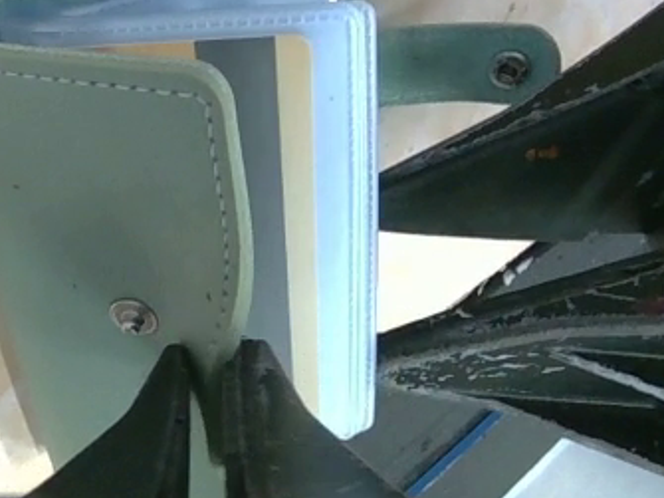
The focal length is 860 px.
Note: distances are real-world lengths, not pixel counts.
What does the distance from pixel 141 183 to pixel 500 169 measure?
0.09 metres

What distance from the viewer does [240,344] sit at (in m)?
0.14

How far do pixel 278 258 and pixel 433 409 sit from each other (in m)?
0.18

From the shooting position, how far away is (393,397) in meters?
0.29

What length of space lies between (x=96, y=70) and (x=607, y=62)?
10.8 centimetres

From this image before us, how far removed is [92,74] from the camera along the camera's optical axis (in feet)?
0.38

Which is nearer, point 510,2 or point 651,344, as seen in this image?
point 651,344

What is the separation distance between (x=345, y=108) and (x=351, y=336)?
4.4 cm

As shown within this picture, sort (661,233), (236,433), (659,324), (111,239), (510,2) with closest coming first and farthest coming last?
1. (236,433)
2. (111,239)
3. (659,324)
4. (661,233)
5. (510,2)

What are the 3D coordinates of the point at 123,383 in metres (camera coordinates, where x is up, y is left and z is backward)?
(-0.024, 0.037, -0.149)

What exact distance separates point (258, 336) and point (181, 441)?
1.85 inches

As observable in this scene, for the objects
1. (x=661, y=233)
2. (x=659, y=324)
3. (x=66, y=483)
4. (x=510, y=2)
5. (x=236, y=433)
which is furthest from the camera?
(x=510, y=2)

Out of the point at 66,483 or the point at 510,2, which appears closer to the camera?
the point at 66,483

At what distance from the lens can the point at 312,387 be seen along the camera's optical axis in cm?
16.0

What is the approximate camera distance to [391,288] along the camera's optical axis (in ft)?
0.88

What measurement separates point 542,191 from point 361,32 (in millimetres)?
76

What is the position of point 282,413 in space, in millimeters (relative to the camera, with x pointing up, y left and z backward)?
(-21, 7, -111)

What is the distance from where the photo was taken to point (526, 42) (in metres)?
0.20

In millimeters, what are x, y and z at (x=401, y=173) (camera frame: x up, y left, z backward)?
(16, -14, -191)

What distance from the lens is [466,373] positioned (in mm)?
180

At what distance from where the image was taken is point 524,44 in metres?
0.20

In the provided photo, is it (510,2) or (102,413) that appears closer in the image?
(102,413)

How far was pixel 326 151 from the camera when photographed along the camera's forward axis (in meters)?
0.14
